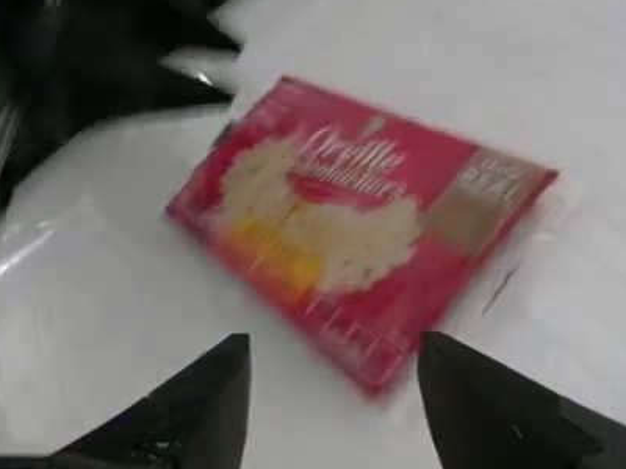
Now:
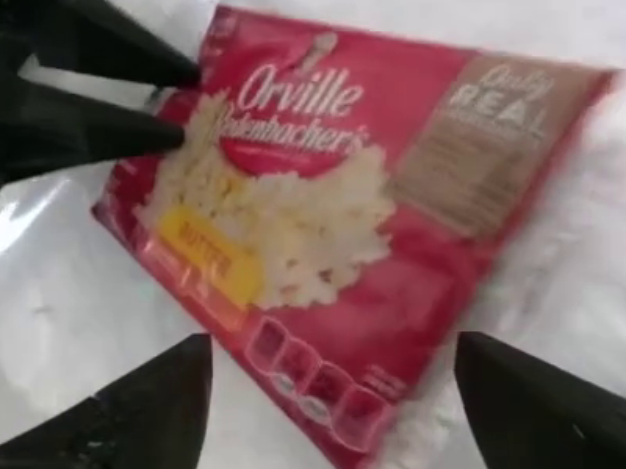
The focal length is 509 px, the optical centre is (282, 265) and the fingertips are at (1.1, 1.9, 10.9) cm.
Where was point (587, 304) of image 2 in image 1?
[536, 295]
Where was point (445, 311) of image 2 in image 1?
[444, 299]
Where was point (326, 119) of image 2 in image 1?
[375, 173]
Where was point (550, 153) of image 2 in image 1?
[515, 213]
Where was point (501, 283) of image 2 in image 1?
[482, 283]
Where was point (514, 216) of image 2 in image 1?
[492, 247]
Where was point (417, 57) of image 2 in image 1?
[442, 143]
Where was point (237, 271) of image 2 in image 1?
[301, 265]
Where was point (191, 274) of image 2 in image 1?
[259, 263]
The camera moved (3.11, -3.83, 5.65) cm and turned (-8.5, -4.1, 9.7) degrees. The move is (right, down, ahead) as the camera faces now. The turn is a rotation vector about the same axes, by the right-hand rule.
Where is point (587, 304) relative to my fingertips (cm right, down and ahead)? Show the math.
In image 1: (536, 295)
Lens distortion: small
Without the rotation = (536, 295) rotated by (8.5, 4.1, -9.7) degrees = (581, 171)
Parallax in y = 171 - 304 = -133 px
Pixels from centre = 171 - 265 = -94 px
Depth = (focal length * move down - pixels from centre * move ahead) / parallax = (509 * (-3.83) - (-94) * 5.65) / (-133) = (-1949.47 - (-531.1)) / (-133) = -1418.37 / (-133) = 10.7 cm
Right of the camera = (x - centre x) * depth / focal length = (587 - 282) * 10.7 / 509 = 6.4 cm
Down from the camera = (y - centre y) * depth / focal length = (304 - 265) * 10.7 / 509 = 0.8 cm
Offset = (right, down, depth) - fingertips = (6.4, 0.8, 10.7) - (1.1, 1.9, 10.9) = (5.3, -1.1, -0.2) cm
Between the fingers? no
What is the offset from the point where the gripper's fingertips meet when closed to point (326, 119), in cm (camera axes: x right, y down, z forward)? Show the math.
In image 1: (375, 173)
Lens distortion: small
Without the rotation = (375, 173) rotated by (8.5, 4.1, -9.7) degrees = (393, 72)
Parallax in x = 393 - 326 = 67 px
Pixels from centre = 393 - 282 = 111 px
Depth = (focal length * move right - pixels from centre * move ahead) / parallax = (509 * 3.11 - 111 * 5.65) / 67 = (1582.99 - 627.15) / 67 = 955.84 / 67 = 14.3 cm
Right of the camera = (x - centre x) * depth / focal length = (326 - 282) * 14.3 / 509 = 1.2 cm
Down from the camera = (y - centre y) * depth / focal length = (119 - 265) * 14.3 / 509 = -4.1 cm
Offset = (right, down, depth) - fingertips = (1.2, -4.1, 14.3) - (1.1, 1.9, 10.9) = (0.1, -6.0, 3.4) cm
Between the fingers? no
